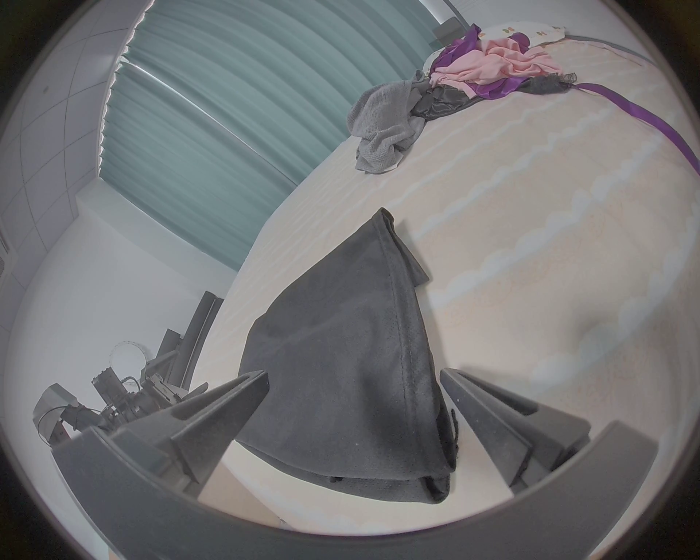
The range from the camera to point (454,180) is 17.5 cm.
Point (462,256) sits 13.1 cm from the camera.
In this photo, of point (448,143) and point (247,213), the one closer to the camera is point (448,143).
